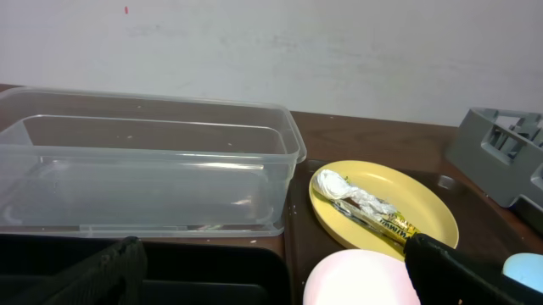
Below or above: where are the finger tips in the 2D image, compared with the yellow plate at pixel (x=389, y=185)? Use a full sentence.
In the 2D image, the finger tips are below the yellow plate at pixel (x=389, y=185).
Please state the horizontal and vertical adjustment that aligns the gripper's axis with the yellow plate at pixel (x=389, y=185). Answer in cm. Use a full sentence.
The alignment correction needed for the yellow plate at pixel (x=389, y=185) in the end effector's frame is 17.2cm to the right and 15.1cm down.
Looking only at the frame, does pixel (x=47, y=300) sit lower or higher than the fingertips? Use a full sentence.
In the frame, pixel (x=47, y=300) appears lower than the fingertips.
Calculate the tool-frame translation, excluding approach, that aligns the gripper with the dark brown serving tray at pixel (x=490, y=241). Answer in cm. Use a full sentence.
The alignment correction needed for the dark brown serving tray at pixel (x=490, y=241) in the tool frame is 27.8cm to the right and 18.3cm down.
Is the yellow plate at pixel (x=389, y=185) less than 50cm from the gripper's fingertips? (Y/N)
Y.
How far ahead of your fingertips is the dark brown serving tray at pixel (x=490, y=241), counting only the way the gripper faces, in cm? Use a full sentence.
Measured along the approach axis, the fingertips are short of the dark brown serving tray by 19.3cm.
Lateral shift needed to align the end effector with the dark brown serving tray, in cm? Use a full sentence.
The left-right offset of the dark brown serving tray with respect to the end effector is 27.8cm to the right.
